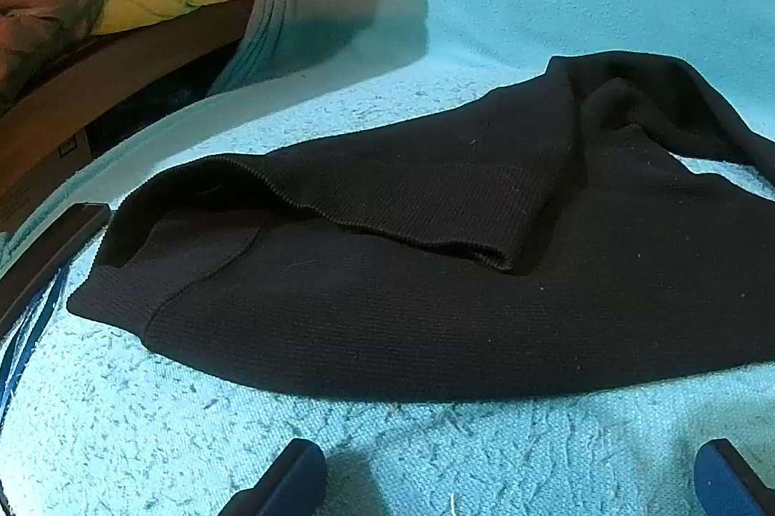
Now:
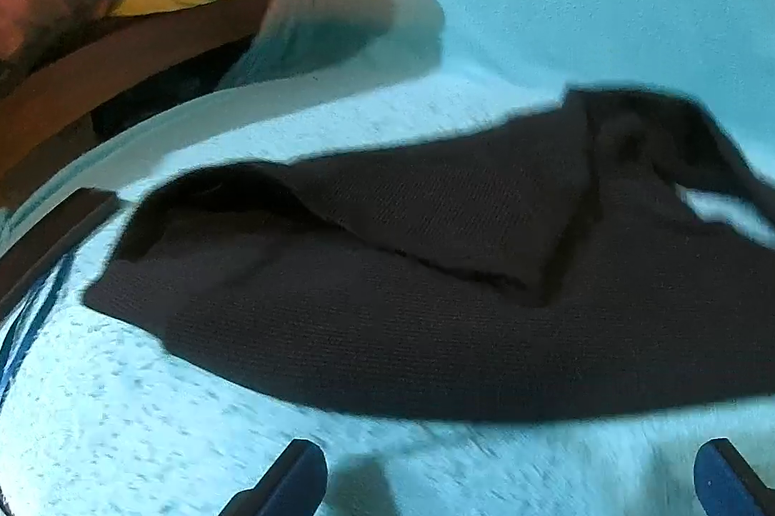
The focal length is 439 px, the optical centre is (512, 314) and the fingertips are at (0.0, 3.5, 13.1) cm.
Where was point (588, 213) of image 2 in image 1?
[573, 181]
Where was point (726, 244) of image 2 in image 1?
[724, 206]
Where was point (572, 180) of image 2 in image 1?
[556, 150]
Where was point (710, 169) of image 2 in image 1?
[705, 133]
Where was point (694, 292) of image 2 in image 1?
[690, 256]
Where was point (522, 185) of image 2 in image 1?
[501, 157]
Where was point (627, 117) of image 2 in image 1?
[612, 83]
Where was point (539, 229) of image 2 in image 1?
[518, 199]
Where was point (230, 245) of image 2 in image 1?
[220, 243]
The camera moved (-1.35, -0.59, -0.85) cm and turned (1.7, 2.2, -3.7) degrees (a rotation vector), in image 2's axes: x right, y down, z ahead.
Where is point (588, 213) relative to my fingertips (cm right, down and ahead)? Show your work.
Same point in image 1: (573, 181)
Lens distortion: small
With the camera's turn undone = (573, 181) rotated by (-1.7, -2.2, 3.7) degrees = (563, 199)
Parallax in x = 563 − 588 = -25 px
Pixels from centre = 563 − 512 = 51 px
Depth = (focal length × move right − pixels from centre × move ahead) / parallax = (439 × (-1.35) − 51 × (-0.85)) / (-25) = (-592.65 − (-43.35)) / (-25) = -549.3 / (-25) = 22.0 cm
Right of the camera ≈ 3.9 cm
Down from the camera ≈ -5.2 cm
From the fingertips = (right, down, depth) − fingertips = (3.9, -5.2, 22.0) − (0.0, 3.5, 13.1) = (3.9, -8.7, 8.9) cm
Between the fingers? no
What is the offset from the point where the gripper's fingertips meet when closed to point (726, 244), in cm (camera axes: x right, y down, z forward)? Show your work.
Same point in image 1: (724, 206)
Lens distortion: large, but it mostly cancels out here
With the camera's turn undone = (724, 206) rotated by (-1.7, -2.2, 3.7) degrees = (708, 234)
Parallax in x = 708 − 726 = -18 px
Pixels from centre = 708 − 512 = 196 px
Depth = (focal length × move right − pixels from centre × move ahead) / parallax = (439 × (-1.35) − 196 × (-0.85)) / (-18) = (-592.65 − (-166.6)) / (-18) = -426.05 / (-18) = 23.7 cm
Right of the camera ≈ 12.8 cm
Down from the camera ≈ -4.2 cm
From the fingertips = (right, down, depth) − fingertips = (12.8, -4.2, 23.7) − (0.0, 3.5, 13.1) = (12.8, -7.7, 10.6) cm
Between the fingers? no
